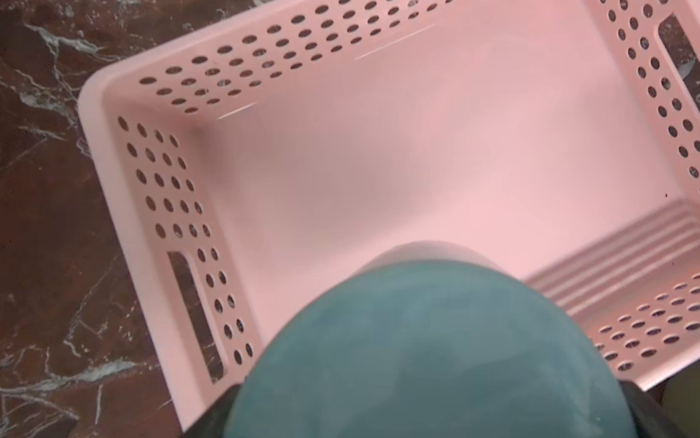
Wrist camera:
How far into the scene is the blue-grey tea canister at [415, 354], counting from the camera?
1: 2.8 centimetres 2: 4.6 centimetres 3: 12.3 centimetres 4: 7.5 centimetres
-> 4
distance from camera to pixel [188, 355]?
1: 22.7 centimetres 2: 56.4 centimetres 3: 14.4 centimetres 4: 35.8 centimetres
-> 1
What distance separates pixel [91, 143] from the camera?
1: 15.3 centimetres 2: 36.0 centimetres 3: 55.3 centimetres 4: 23.5 centimetres
-> 4
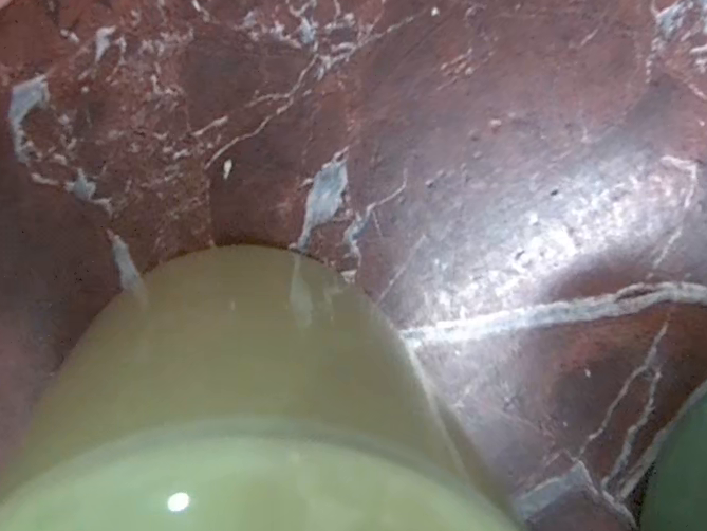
How far into the scene is pixel [616, 413], counting from the camera?
1: 17.3 centimetres 2: 9.5 centimetres
-> 1
distance from camera to pixel [669, 428]?
1: 25.6 centimetres 2: 12.0 centimetres 3: 17.5 centimetres
-> 3
What distance separates pixel [484, 151] from the camera?
1: 15.3 centimetres 2: 8.4 centimetres
-> 1
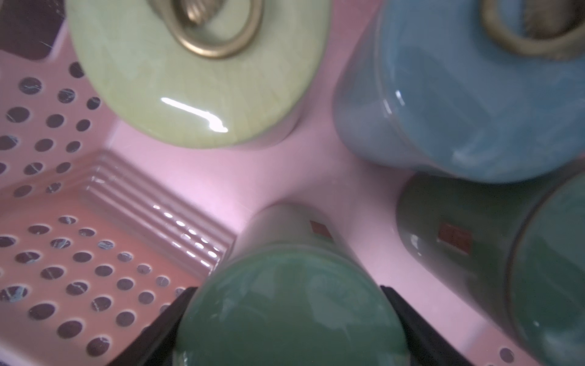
How far into the scene is pixel [200, 196], counting from the camera?
1: 8.1 centimetres 2: 15.5 centimetres
-> 2
distance from camera to the dark green canister at [294, 319]?
1: 11.2 centimetres 2: 19.9 centimetres 3: 6.3 centimetres
-> 3
What distance separates pixel [60, 335] from the camera?
1: 9.1 centimetres 2: 4.3 centimetres 3: 0.9 centimetres 4: 2.0 centimetres
-> 1
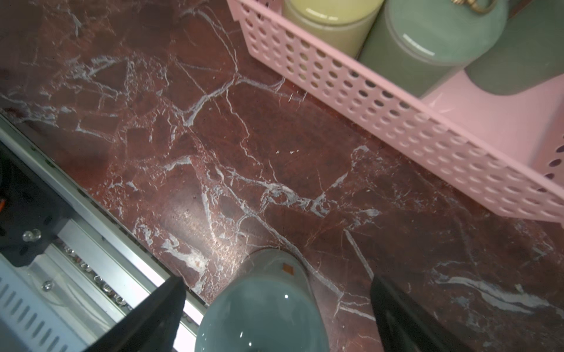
How far into the scene is pixel [165, 162], counting from the camera?
1: 22.3 centimetres 2: 31.3 centimetres
-> 1
distance from camera to pixel [72, 251]?
1: 35.9 centimetres 2: 7.5 centimetres 3: 12.7 centimetres 4: 21.4 centimetres
-> 4
What distance separates the pink basket at [366, 100] from the camera?
1: 16.9 centimetres 2: 58.7 centimetres 3: 31.5 centimetres
-> 1
